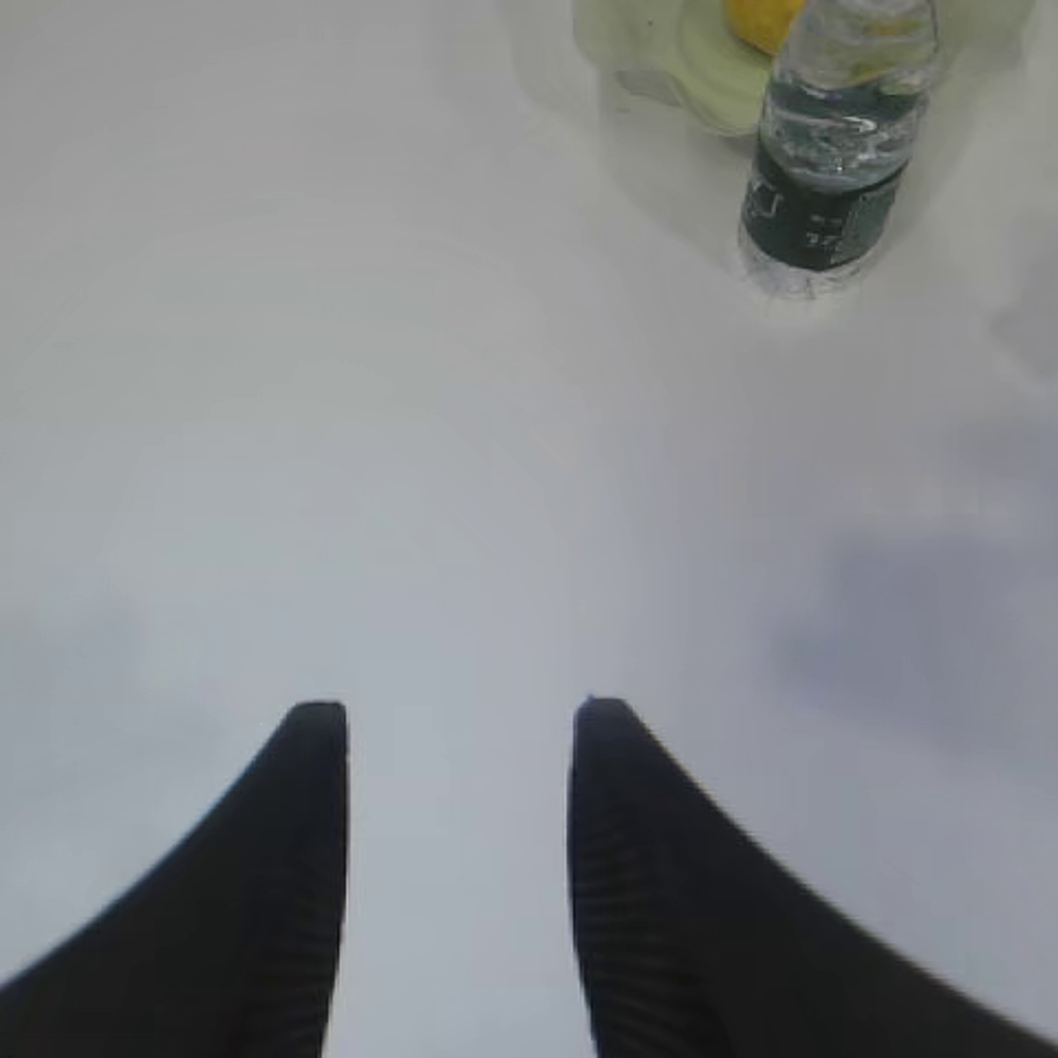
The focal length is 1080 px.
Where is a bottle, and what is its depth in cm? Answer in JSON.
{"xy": [856, 67], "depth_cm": 38.4}
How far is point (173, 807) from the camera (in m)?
0.440
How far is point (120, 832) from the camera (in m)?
0.439
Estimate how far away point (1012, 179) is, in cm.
50.3
